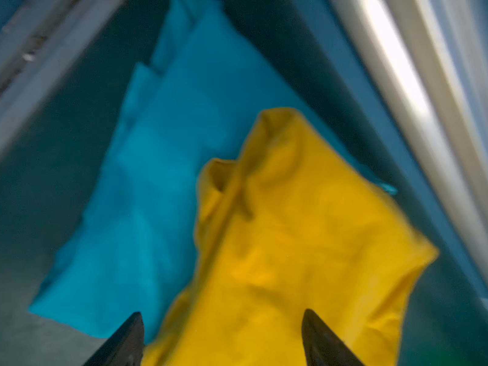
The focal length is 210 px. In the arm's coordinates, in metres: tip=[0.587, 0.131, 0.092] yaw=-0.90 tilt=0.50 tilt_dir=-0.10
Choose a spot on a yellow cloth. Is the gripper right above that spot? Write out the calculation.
Yellow cloth: at (304, 238)
Where the gripper would land: (196, 261)
Offset right in the picture ≈ 0.060 m
Offset up in the picture ≈ 0.018 m
Picture right, in the arm's axes = (cos(yaw), sin(yaw)) = (cos(-0.90), sin(-0.90)) = (0.622, -0.783)
Picture up, in the arm's axes = (-sin(yaw), cos(yaw)) = (0.783, 0.622)
Move = offset right × picture right + offset up × picture up = 0.060 × (0.622, -0.783) + 0.018 × (0.783, 0.622) = (0.051, -0.036) m
Target = tip + move = (0.587, 0.131) + (0.051, -0.036) = (0.638, 0.095) m
Distance to move = √(0.051² + (-0.036)²) = 0.062 m
Lined up (within 0.02 m)? 0.062 ≥ 0.02, so no
